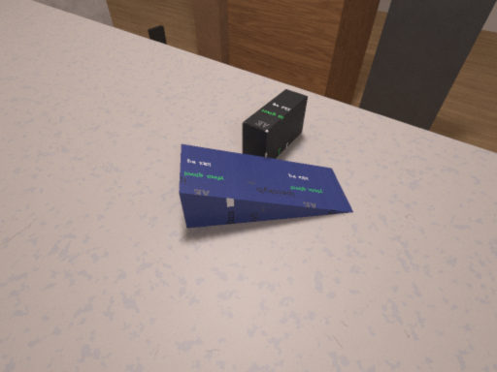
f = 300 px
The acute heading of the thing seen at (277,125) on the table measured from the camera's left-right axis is 55°.
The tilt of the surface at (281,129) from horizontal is 90°.
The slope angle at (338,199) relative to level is 16°.
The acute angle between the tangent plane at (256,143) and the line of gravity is 0°.
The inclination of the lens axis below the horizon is 45°.
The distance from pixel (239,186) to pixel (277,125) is 8.6 centimetres.
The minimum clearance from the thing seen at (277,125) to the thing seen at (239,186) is 0.5 centimetres.
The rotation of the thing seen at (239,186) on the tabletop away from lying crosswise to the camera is 7°.
